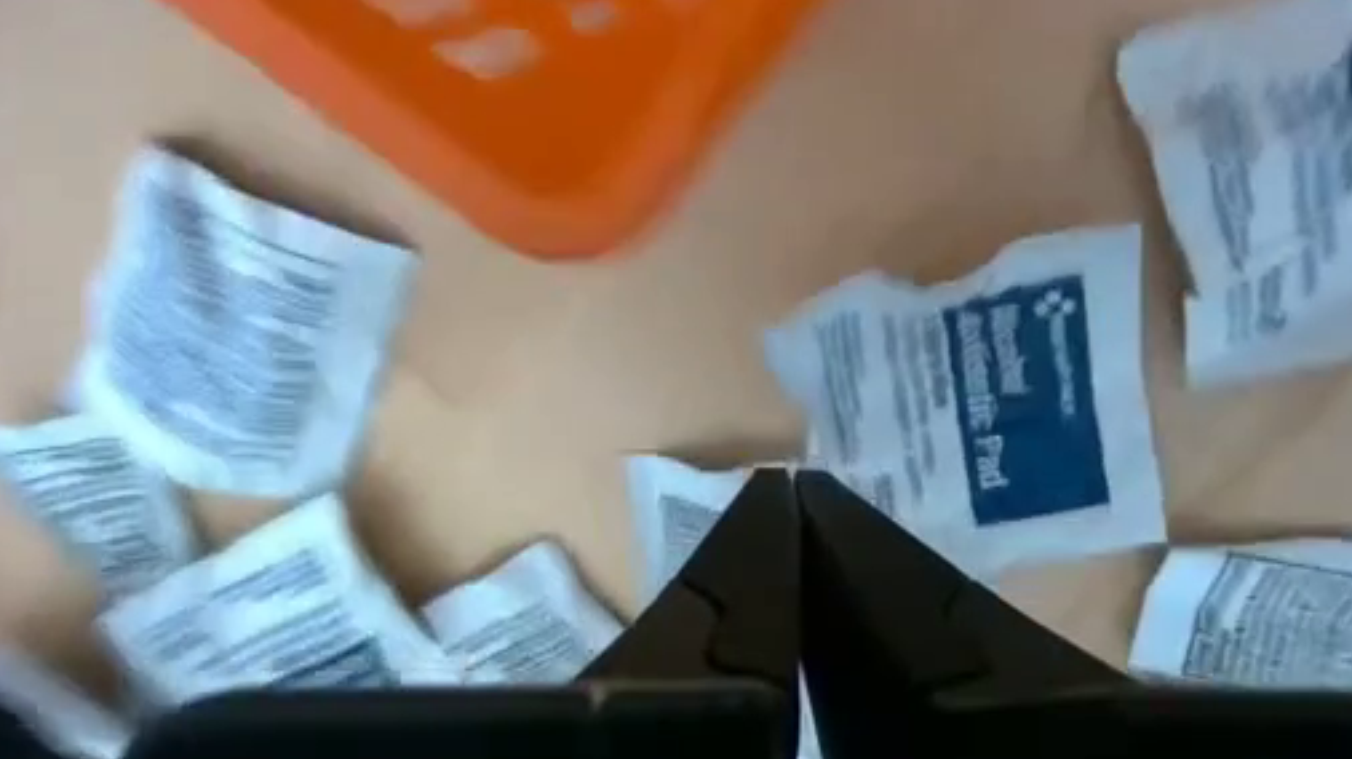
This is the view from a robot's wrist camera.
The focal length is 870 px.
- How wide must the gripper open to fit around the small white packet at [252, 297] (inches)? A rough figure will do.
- 2 inches
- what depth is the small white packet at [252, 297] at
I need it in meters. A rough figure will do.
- 0.12 meters
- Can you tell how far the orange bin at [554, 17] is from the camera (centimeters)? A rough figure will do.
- 8 centimeters
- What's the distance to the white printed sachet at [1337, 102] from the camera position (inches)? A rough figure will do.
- 4 inches
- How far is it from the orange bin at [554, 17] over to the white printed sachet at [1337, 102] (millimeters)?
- 87 millimeters
